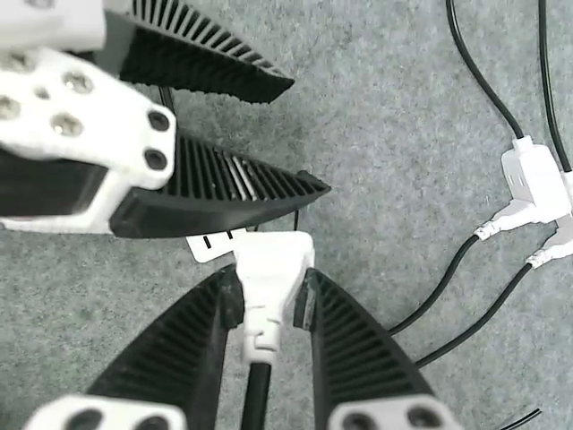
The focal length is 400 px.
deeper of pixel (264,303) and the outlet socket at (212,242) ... The outlet socket at (212,242).
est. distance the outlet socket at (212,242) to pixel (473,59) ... 21 centimeters.
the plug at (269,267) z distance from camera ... 11 centimeters.
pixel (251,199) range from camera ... 11 centimeters.
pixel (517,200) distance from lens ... 29 centimeters.
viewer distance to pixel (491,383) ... 30 centimeters.
